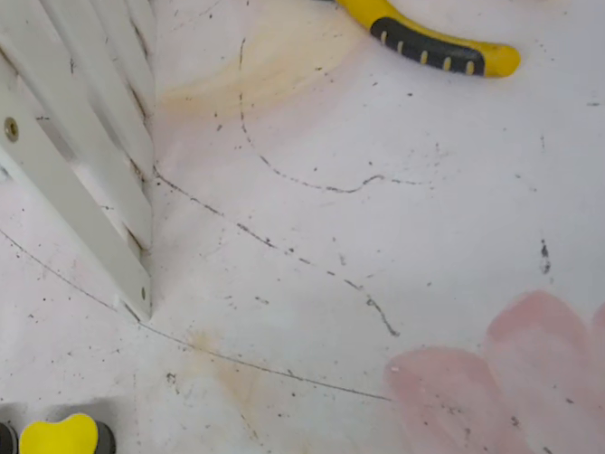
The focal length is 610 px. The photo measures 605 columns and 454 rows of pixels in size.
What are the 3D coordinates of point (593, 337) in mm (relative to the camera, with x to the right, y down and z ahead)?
(93, 38, 262)

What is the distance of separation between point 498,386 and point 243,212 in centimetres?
11.8

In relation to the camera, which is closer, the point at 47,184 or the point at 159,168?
the point at 47,184

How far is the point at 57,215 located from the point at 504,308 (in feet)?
0.561

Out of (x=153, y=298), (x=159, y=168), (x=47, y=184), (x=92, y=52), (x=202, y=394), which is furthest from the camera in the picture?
(x=159, y=168)

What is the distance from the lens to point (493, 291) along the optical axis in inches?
10.69

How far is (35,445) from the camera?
234 mm

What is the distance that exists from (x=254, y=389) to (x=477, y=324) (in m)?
0.085

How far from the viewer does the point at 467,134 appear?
301 millimetres

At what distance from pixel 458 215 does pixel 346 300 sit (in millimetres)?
53

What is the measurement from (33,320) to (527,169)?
0.725 feet

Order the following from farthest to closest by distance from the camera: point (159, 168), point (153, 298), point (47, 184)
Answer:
point (159, 168), point (153, 298), point (47, 184)

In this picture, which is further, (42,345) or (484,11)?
(484,11)

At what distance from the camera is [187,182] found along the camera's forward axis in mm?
306

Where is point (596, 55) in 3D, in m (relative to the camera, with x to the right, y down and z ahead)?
(0.107, -0.062, 0.310)

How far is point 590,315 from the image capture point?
265mm

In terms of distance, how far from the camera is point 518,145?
297 millimetres

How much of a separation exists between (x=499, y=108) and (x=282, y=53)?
0.099 meters

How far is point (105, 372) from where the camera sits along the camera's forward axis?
0.877 feet

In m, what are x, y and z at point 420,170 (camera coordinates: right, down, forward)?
(0.044, -0.021, 0.296)

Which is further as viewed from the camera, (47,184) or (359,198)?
(359,198)

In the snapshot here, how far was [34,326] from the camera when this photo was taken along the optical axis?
0.919 feet

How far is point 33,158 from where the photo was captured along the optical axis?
6.53 inches
